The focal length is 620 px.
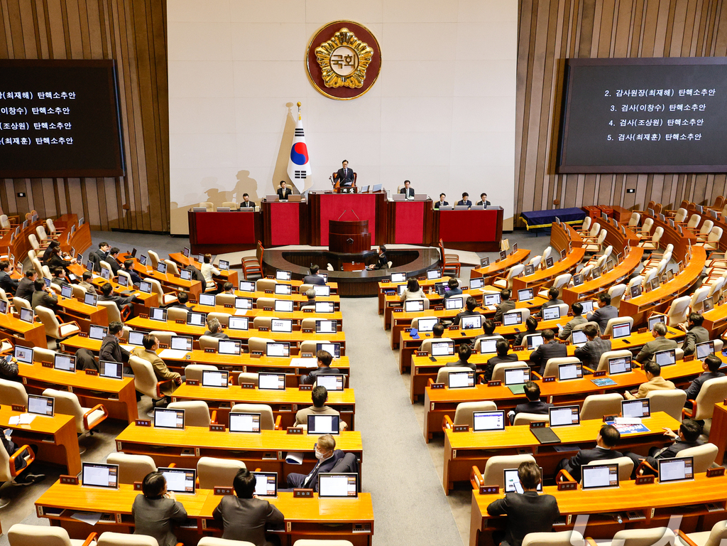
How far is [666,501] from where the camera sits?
4679mm

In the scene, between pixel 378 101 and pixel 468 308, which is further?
pixel 378 101

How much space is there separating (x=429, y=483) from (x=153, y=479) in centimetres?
297

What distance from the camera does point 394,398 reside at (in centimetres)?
814

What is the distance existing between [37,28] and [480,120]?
1231 centimetres

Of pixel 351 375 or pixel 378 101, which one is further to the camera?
pixel 378 101

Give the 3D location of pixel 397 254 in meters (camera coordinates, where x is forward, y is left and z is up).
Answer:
(14.45, -0.78, 0.42)

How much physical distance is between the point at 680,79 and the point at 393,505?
16.2 m

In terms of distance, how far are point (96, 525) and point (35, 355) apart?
11.3ft

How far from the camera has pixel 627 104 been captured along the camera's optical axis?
57.7 ft

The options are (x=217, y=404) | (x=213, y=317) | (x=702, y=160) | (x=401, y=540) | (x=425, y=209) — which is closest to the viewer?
(x=401, y=540)

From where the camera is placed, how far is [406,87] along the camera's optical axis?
17.0m

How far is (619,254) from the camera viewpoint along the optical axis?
14344 mm

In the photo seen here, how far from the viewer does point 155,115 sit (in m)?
17.2

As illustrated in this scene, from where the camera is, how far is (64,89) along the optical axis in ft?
53.7

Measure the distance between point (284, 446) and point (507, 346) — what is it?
3.03 m

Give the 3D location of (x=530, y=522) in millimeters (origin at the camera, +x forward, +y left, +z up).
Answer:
(4449, -1195, -1784)

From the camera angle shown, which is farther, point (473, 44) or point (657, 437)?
point (473, 44)

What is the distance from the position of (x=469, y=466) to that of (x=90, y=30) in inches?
629

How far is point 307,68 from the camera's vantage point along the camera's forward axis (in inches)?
657

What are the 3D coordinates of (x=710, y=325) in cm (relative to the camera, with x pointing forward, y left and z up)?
(873, -480, -73)

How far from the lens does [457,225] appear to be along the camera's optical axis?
1568 cm

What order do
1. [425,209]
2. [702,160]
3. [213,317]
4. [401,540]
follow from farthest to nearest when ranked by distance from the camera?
[702,160]
[425,209]
[213,317]
[401,540]
